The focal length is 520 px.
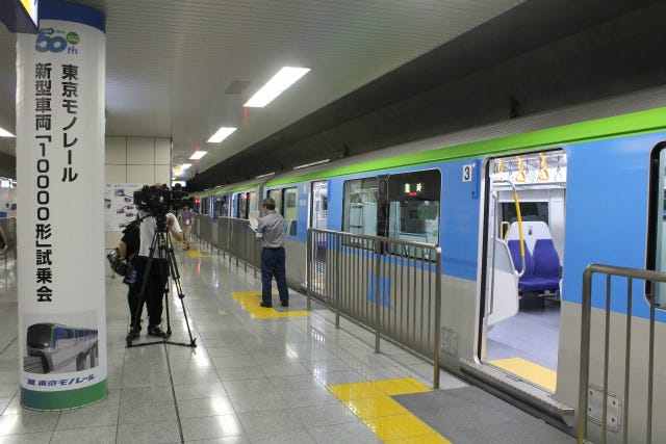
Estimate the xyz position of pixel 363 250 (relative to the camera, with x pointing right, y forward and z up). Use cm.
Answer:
(33, 552, -30)

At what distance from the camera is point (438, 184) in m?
5.12

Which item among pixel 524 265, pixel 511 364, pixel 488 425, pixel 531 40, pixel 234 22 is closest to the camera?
pixel 488 425

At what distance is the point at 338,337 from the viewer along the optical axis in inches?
230

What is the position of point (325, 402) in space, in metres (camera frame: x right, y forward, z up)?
(-0.06, 3.93, -1.37)

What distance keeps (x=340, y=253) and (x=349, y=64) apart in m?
2.12

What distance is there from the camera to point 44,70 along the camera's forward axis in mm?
3594

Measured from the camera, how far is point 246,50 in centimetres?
510

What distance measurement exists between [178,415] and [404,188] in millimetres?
3389

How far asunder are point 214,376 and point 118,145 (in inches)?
292

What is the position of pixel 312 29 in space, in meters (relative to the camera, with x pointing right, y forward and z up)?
(-0.18, 4.55, 1.69)

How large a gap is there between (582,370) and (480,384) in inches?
74.5

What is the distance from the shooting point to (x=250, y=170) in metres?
23.0

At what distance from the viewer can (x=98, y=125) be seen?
12.5 feet

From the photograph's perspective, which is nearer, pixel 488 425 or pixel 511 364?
pixel 488 425

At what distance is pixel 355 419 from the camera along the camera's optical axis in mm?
3637

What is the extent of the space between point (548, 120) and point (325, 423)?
9.01 ft

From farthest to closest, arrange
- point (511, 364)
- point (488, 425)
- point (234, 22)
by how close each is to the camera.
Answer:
point (511, 364) → point (234, 22) → point (488, 425)

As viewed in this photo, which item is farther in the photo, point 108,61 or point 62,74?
point 108,61

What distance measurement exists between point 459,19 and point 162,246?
3.60m

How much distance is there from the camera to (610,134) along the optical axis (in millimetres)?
3338

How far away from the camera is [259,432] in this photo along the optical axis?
3391 millimetres
